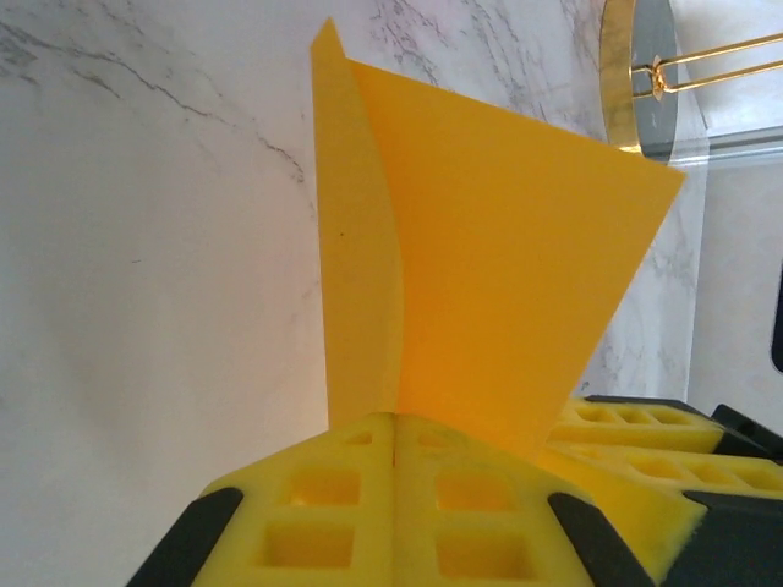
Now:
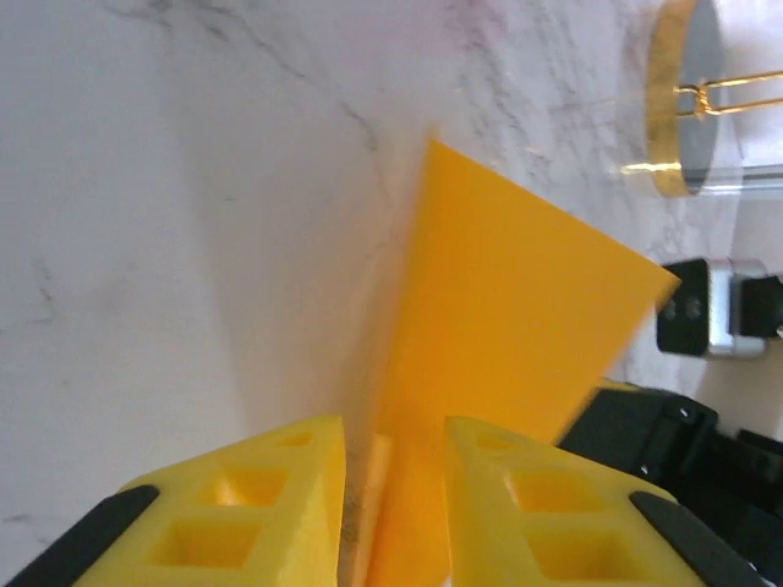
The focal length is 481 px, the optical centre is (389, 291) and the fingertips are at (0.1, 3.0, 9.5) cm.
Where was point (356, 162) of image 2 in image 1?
[282, 196]
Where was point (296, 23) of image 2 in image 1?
[194, 59]
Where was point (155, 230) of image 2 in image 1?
[48, 307]
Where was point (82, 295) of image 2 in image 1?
out of view
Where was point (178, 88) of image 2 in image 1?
[55, 148]
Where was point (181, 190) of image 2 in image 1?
[74, 258]
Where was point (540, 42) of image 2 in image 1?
[479, 40]
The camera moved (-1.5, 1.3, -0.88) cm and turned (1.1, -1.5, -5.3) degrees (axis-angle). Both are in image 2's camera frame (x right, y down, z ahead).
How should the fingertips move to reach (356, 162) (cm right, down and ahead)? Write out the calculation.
Match in image 1: (282, 196)
Lens distortion: small
Without the rotation = (282, 196) rotated by (-1.1, 1.5, 5.3) degrees = (304, 197)
Disparity in x = 304 - 356 = -52 px
Pixels from centre = 304 - 389 = -85 px
Depth = (focal length × move right - pixels from centre × move ahead) / disparity = (481 × (-1.5) - (-85) × (-0.88)) / (-52) = (-721.5 - 74.8) / (-52) = -796.3 / (-52) = 15.3 cm
Right of the camera = (x - centre x) × depth / focal length = (356 - 389) × 15.3 / 481 = -1.0 cm
Down from the camera = (y - centre y) × depth / focal length = (162 - 291) × 15.3 / 481 = -4.1 cm
Offset = (right, down, depth) - fingertips = (-1.0, -4.1, 15.3) - (0.1, 3.0, 9.5) = (-1.1, -7.1, 5.8) cm
Between the fingers? no
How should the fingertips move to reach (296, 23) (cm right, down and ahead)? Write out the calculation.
Match in image 1: (194, 59)
Lens distortion: small
Without the rotation = (194, 59) rotated by (-1.1, 1.5, 5.3) degrees = (232, 56)
Disparity in x = 232 - 296 = -64 px
Pixels from centre = 232 - 389 = -157 px
Depth = (focal length × move right - pixels from centre × move ahead) / disparity = (481 × (-1.5) - (-157) × (-0.88)) / (-64) = (-721.5 - 138.16) / (-64) = -859.66 / (-64) = 13.4 cm
Right of the camera = (x - centre x) × depth / focal length = (296 - 389) × 13.4 / 481 = -2.6 cm
Down from the camera = (y - centre y) × depth / focal length = (23 - 291) × 13.4 / 481 = -7.5 cm
Offset = (right, down, depth) - fingertips = (-2.6, -7.5, 13.4) - (0.1, 3.0, 9.5) = (-2.7, -10.5, 3.9) cm
Between the fingers? no
